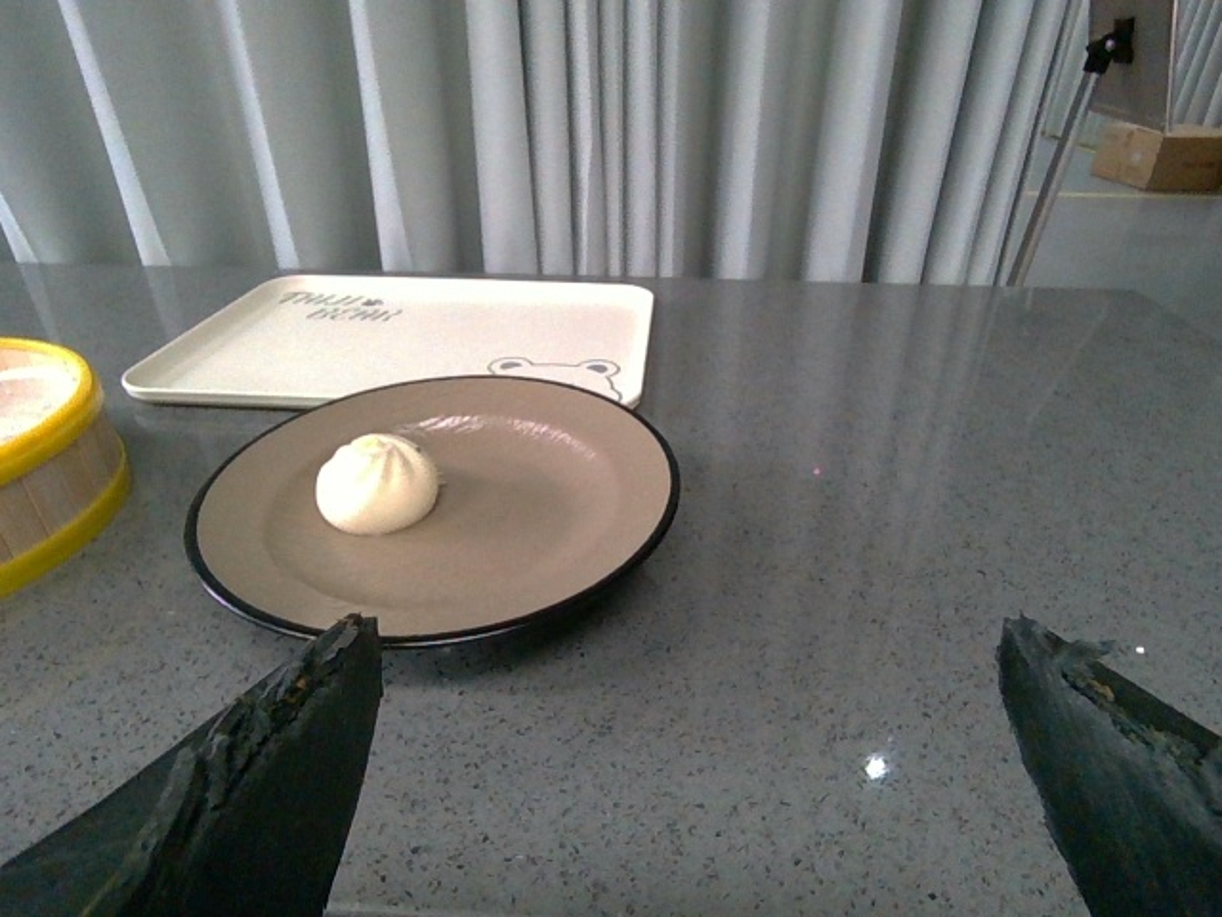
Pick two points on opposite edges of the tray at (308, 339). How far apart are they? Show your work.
Real size ~ 37.6 cm
Edge pixels: (172, 341), (648, 341)
Apparent size = 648 - 172 = 476 px
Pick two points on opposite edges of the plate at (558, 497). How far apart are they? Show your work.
Real size ~ 21.5 cm
Edge pixels: (190, 557), (676, 466)
Apparent size = sqrt((676 - 190)**2 + (557 - 466)**2) = 494 px
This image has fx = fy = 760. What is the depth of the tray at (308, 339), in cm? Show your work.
Distance from the camera = focal length * real size / apparent size = 760 * 37.6 / 476 = 60.0 cm
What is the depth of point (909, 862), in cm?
24.3
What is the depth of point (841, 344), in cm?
63.3
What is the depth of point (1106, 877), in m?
0.081
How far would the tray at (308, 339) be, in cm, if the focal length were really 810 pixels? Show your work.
Distance from the camera = focal length * real size / apparent size = 810 * 37.6 / 476 = 64.0 cm
